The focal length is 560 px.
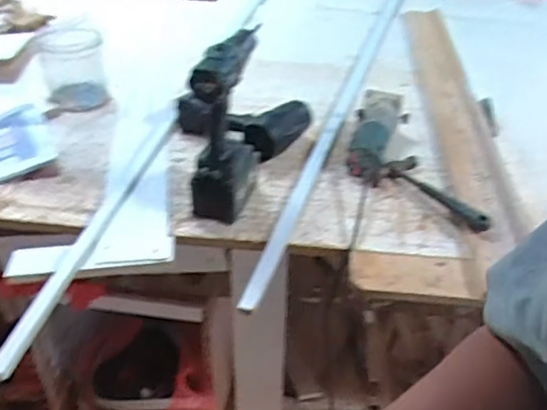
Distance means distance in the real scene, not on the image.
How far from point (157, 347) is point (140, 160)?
0.537 meters

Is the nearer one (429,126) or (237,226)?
(237,226)

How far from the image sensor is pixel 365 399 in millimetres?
1612

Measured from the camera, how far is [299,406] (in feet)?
5.252

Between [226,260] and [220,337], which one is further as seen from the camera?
[220,337]

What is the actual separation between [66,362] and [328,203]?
0.857m

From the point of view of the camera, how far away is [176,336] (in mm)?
1453

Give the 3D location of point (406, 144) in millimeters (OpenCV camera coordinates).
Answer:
(279, -127, 1186)

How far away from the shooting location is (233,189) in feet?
3.182

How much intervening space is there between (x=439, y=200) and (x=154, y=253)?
53.0 centimetres

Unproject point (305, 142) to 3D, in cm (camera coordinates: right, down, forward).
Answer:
(6.5, -12.7, 115.0)

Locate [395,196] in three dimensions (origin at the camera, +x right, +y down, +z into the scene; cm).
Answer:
(22.9, -1.5, 105.5)

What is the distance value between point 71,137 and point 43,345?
1.820 ft

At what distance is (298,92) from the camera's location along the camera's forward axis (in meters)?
1.364

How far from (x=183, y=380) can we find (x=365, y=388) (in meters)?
0.635

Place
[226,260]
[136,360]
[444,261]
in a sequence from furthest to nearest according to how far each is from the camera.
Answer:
1. [136,360]
2. [226,260]
3. [444,261]

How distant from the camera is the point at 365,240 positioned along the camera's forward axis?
94.9 centimetres

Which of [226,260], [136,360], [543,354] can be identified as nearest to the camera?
[543,354]

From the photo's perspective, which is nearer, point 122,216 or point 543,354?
point 543,354

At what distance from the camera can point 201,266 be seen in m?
1.079

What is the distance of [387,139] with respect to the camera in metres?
1.178

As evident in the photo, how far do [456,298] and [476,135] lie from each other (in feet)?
1.595

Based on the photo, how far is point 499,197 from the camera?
3.535ft
